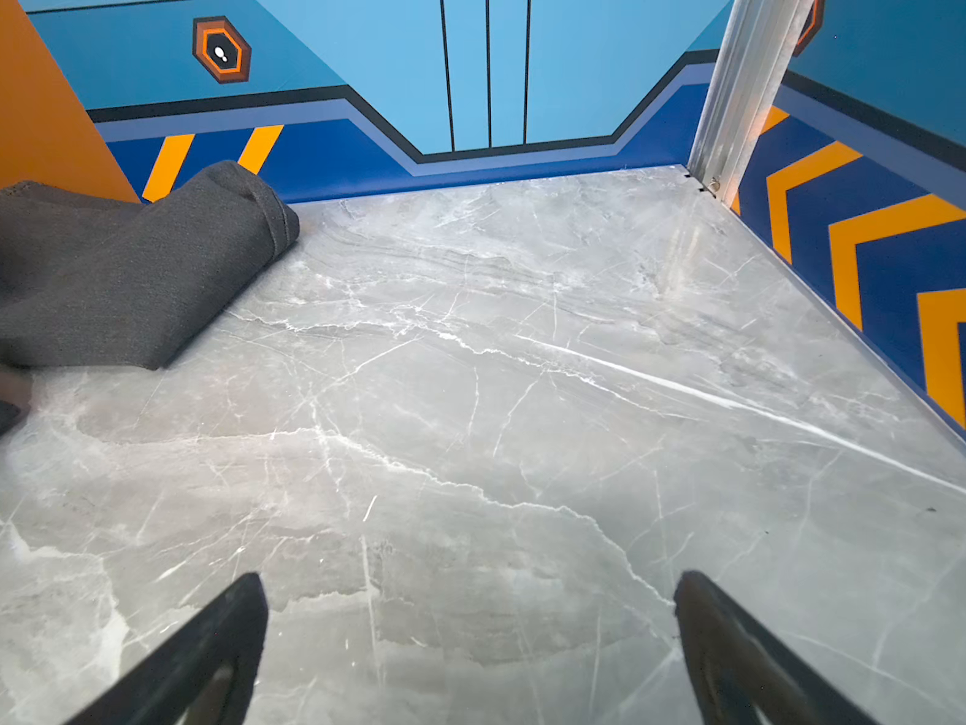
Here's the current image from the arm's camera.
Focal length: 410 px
Input: Compute the x-y correction (end-effector frame, no approach) needed to point the gripper at the dark grey garment at (61, 282).
Output: Left by 27.0 centimeters; up by 0.5 centimeters.
Input: depth from camera for the dark grey garment at (61, 282)
Output: Approx. 27.5 centimeters.
